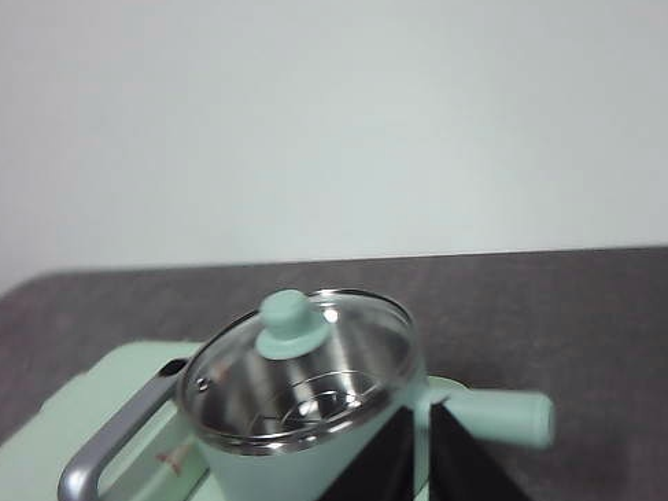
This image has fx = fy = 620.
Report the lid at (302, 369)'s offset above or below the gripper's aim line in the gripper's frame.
Move 15.7 cm down.
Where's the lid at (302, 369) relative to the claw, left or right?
The answer is left.
